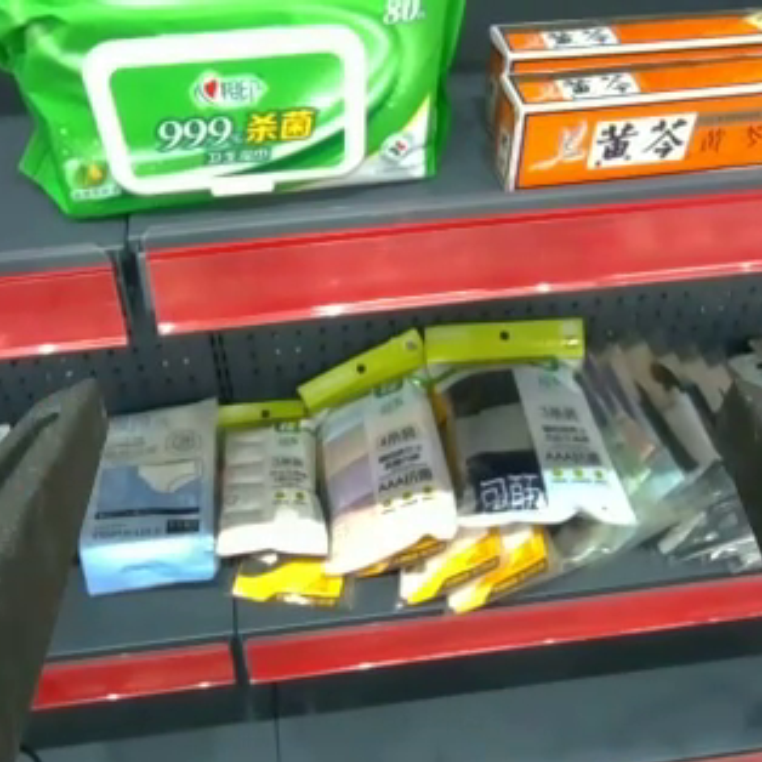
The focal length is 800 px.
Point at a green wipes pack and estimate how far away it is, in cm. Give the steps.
Pixel: (200, 98)
Edges: (30, 109), (445, 109)
Size in pixels = 445 - 30 = 415 px
Physical size ~ 18.5 cm
Distance = focal length * physical size / size in pixels = 800 * 18.5 / 415 = 35.7 cm
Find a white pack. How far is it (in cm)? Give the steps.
Pixel: (270, 508)
Edges: (222, 480), (317, 477)
Size in pixels = sqrt((317 - 222)**2 + (480 - 477)**2) = 95 px
Physical size ~ 8.7 cm
Distance = focal length * physical size / size in pixels = 800 * 8.7 / 95 = 73.3 cm
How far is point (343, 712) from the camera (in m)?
0.999
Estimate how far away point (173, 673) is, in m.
0.693
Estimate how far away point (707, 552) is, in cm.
69.4
